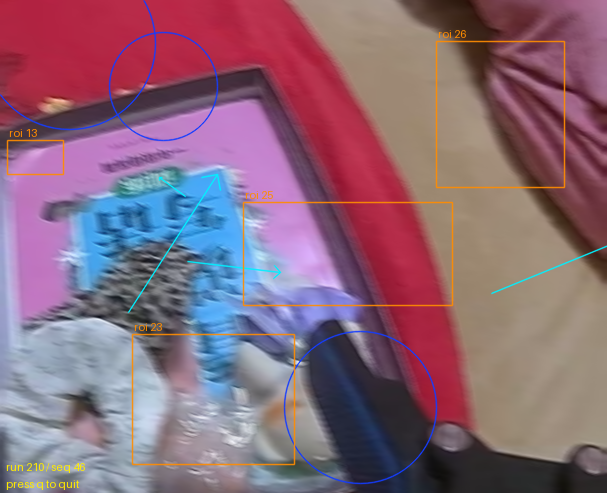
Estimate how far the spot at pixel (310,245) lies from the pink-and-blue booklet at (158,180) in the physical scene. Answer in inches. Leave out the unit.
4.7

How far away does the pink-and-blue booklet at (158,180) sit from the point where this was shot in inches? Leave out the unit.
14.6

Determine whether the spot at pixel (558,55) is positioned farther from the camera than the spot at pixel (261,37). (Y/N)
N

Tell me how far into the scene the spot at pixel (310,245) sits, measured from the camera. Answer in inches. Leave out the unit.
13.9

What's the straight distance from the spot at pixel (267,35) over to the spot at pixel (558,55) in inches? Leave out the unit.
10.2

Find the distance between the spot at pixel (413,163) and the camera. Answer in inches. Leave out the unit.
16.0

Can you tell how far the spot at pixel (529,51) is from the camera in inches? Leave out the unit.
15.0

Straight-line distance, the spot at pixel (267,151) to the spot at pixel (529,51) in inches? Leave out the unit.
9.0

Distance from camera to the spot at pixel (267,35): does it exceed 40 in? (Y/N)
N

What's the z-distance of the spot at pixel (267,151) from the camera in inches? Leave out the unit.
15.4

